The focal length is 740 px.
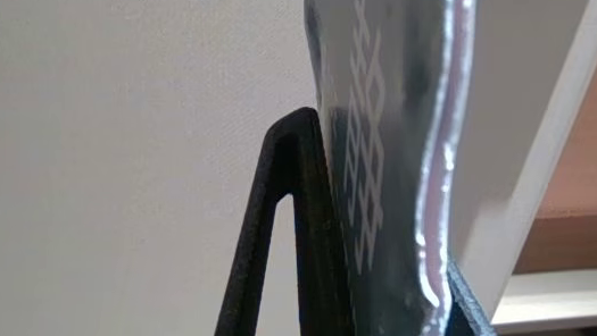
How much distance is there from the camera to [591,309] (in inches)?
29.12

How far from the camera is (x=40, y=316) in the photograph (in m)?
0.448

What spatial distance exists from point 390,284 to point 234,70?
296 millimetres

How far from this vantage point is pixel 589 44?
398 mm

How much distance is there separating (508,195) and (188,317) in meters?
0.217

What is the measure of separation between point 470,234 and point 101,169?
0.239 meters

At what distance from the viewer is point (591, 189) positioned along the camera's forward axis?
2.411ft

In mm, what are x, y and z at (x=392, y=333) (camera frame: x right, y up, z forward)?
(9, -16, 73)

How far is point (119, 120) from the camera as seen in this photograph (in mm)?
365

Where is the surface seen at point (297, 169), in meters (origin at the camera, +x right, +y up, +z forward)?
(0.000, 0.000, 0.118)

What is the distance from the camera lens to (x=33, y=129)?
0.357 m

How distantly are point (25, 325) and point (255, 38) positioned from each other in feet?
0.783

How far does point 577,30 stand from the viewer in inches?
15.34

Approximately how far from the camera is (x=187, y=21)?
337 millimetres

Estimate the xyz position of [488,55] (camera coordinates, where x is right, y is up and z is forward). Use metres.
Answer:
(0.096, 0.058, 0.385)

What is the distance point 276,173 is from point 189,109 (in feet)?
0.845

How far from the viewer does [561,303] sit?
73.9 cm

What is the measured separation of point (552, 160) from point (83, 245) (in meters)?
0.281
